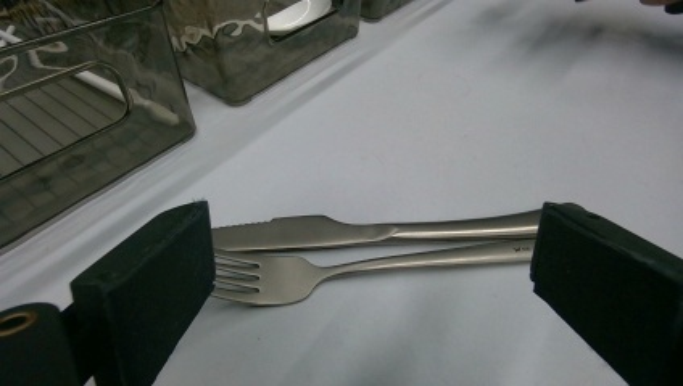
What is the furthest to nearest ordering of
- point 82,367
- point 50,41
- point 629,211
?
1. point 629,211
2. point 50,41
3. point 82,367

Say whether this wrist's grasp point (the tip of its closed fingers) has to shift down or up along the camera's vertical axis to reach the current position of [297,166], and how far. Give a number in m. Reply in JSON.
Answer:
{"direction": "up", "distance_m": 0.023}

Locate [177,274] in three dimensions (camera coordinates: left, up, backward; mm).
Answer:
(37, -18, -78)

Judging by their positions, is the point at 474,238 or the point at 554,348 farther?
the point at 474,238

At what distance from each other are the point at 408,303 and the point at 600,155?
171 millimetres

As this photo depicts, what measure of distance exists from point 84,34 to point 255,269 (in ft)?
0.397

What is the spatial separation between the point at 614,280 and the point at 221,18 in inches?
8.22

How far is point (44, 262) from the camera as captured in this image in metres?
0.156

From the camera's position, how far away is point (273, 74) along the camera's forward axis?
0.246 meters

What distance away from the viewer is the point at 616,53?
317 mm

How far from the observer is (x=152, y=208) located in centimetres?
17.9

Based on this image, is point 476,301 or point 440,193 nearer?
point 476,301

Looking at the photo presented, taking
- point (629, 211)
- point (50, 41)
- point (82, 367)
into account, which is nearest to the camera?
point (82, 367)

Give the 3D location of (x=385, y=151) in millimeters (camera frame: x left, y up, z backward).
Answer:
(-27, 25, -215)

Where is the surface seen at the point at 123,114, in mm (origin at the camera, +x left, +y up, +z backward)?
(108, 39, -172)

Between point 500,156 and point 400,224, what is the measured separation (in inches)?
3.52

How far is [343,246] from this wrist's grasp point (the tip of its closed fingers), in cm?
5.8

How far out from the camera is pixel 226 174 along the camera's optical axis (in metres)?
0.197

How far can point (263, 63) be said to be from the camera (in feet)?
0.767

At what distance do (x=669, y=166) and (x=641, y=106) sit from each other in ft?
0.221

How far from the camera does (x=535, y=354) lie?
14.0cm

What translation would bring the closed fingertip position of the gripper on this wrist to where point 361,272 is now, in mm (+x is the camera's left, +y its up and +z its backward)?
(0, -29, -46)

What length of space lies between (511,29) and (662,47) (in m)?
0.138

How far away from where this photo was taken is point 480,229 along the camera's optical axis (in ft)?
0.576

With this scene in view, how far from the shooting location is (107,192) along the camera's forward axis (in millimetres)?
183

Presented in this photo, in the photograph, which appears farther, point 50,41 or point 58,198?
point 58,198

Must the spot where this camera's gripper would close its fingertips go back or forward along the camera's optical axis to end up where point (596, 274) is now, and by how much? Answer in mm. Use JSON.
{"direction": "back", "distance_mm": 45}
